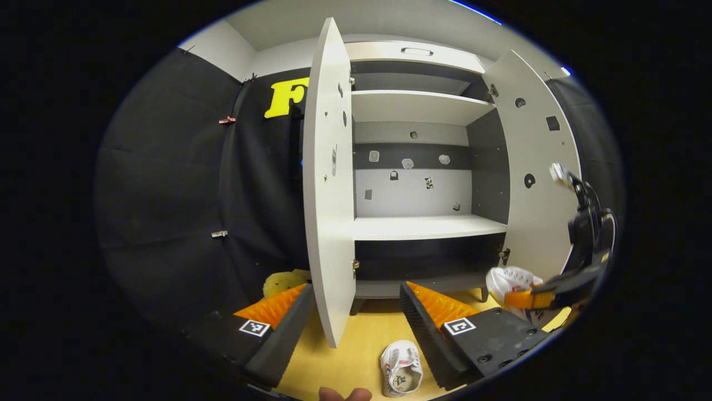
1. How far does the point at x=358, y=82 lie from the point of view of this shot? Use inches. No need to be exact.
23 in
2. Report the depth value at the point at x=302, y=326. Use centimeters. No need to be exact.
10 cm
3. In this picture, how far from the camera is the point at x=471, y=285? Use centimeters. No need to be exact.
39 cm
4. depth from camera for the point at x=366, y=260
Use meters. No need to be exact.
0.64 m
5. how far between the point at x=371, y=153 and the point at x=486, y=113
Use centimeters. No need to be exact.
49 cm
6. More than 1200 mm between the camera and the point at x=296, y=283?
no
